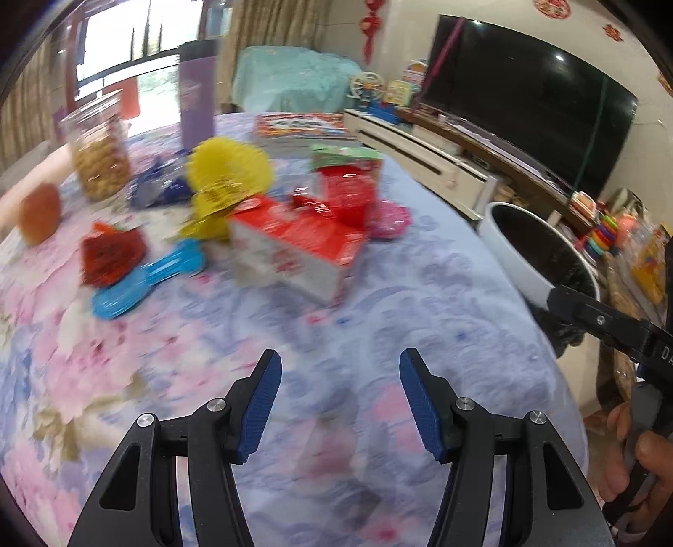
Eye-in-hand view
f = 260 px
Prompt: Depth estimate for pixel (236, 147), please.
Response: Looks like 20 cm.

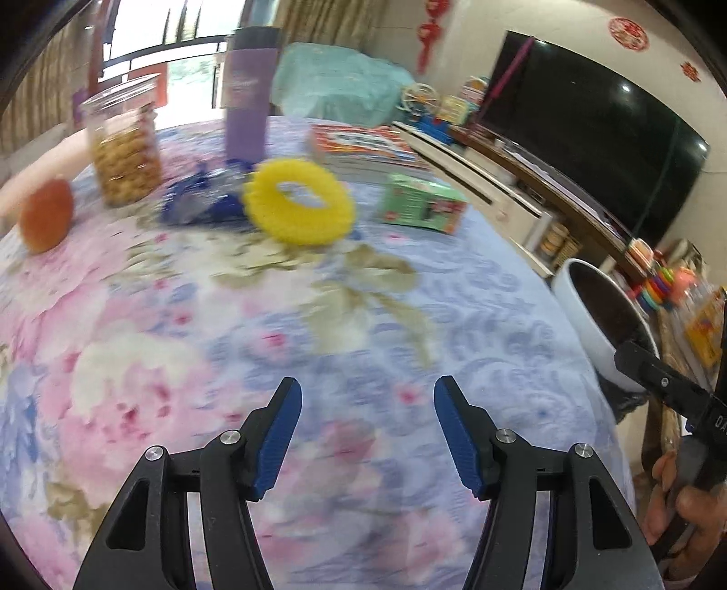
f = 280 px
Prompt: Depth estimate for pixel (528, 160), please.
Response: Looks like 103 cm.

